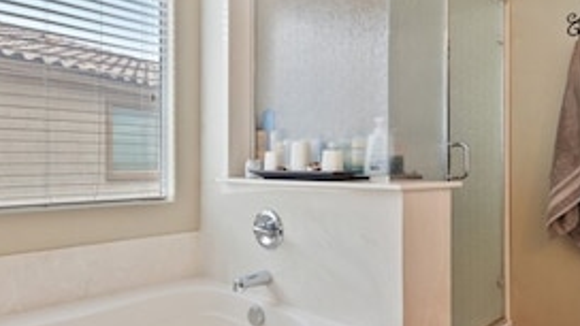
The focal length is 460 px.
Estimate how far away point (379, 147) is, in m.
1.731
